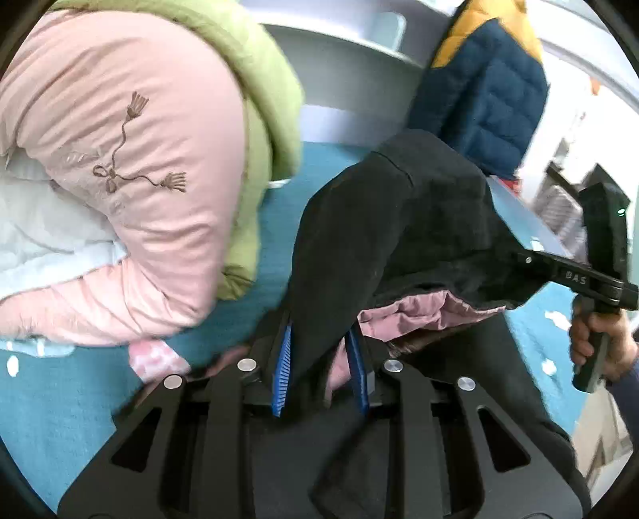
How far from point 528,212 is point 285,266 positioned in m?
1.115

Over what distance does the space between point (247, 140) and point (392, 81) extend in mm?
739

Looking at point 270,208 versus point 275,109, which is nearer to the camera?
point 275,109

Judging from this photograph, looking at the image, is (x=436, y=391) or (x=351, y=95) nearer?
(x=436, y=391)

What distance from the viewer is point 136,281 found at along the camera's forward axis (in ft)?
0.704

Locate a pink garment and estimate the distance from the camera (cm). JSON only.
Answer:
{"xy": [132, 180], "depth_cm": 16.8}

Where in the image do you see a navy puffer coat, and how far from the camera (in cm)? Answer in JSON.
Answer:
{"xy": [483, 96], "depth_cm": 46.1}

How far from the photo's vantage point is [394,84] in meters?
0.693

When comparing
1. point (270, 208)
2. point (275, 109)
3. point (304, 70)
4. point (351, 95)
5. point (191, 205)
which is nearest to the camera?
point (191, 205)

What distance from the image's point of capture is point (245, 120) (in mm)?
244

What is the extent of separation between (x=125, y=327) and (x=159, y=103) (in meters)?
0.247

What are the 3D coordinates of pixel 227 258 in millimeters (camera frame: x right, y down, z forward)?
(-130, 1, 330)

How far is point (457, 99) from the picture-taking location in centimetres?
48.3

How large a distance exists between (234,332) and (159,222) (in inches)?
6.95

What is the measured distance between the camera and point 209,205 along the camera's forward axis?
0.221 metres

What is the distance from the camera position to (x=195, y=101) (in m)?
0.171

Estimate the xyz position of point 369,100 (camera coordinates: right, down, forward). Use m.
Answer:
(0.177, -0.569, 0.743)

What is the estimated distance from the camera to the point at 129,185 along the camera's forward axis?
0.557ft

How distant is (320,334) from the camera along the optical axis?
4.01 inches

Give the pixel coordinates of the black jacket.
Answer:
(399, 240)
